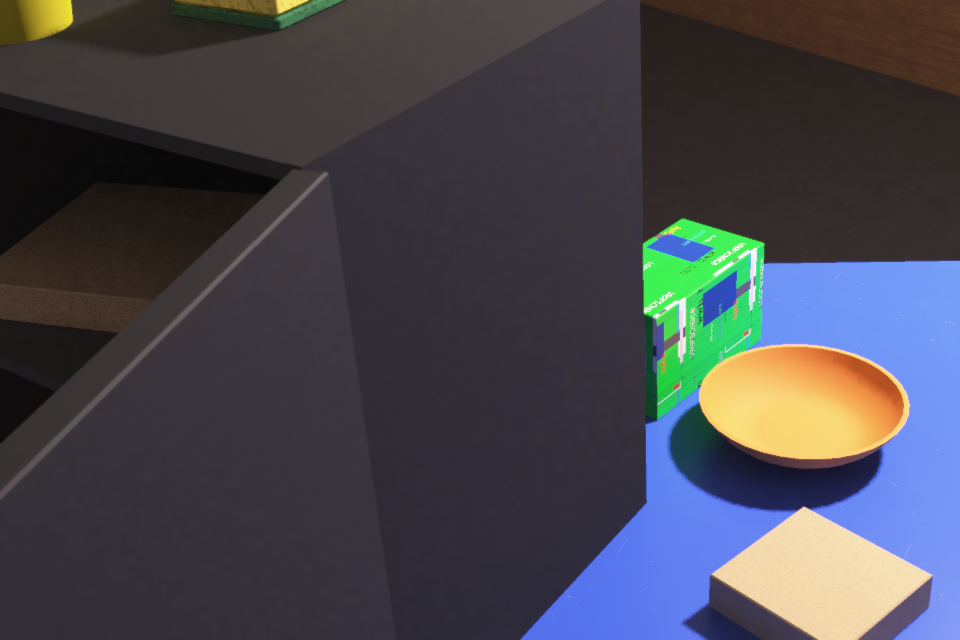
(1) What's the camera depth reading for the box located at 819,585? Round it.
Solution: 66cm.
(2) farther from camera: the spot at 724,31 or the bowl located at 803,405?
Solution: The spot at 724,31.
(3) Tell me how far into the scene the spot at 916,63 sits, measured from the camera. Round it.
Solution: 308cm.
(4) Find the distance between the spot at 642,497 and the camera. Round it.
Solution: 76cm.
